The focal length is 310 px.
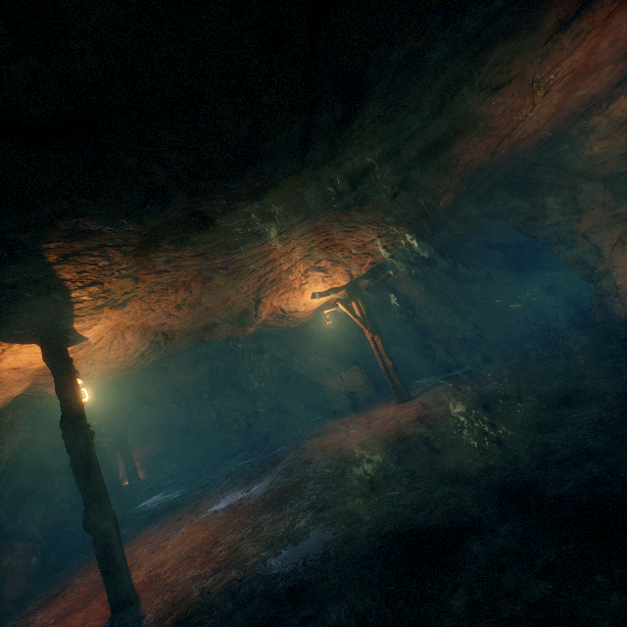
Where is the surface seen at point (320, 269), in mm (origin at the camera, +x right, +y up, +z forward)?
(236, 1399, 10062)

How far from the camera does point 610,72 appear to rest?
6195mm

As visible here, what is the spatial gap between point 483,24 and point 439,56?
1.73 feet

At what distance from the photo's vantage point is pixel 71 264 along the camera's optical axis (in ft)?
14.1

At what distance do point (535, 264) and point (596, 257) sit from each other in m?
9.95

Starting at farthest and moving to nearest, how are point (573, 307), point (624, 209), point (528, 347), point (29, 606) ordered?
1. point (573, 307)
2. point (528, 347)
3. point (624, 209)
4. point (29, 606)

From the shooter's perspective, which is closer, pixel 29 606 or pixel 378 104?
pixel 378 104

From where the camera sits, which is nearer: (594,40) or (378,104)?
(378,104)

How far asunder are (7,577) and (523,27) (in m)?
14.6

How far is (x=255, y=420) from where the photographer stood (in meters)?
16.9

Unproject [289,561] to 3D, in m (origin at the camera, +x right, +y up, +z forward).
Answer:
(-0.31, -3.20, 4.04)

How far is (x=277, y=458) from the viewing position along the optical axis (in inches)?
413

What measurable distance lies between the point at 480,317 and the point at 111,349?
593 inches

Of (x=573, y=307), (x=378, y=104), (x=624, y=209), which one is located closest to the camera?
(x=378, y=104)

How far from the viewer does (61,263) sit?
4.20 metres

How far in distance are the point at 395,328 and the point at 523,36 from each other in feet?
44.3

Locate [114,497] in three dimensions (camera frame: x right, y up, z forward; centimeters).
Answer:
(-859, -791, 1350)

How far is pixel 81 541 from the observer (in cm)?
1048

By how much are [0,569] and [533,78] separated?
49.5ft

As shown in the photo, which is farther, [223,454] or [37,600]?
[223,454]

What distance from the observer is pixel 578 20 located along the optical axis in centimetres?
404

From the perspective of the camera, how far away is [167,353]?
1095 centimetres

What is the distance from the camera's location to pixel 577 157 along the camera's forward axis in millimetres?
8297
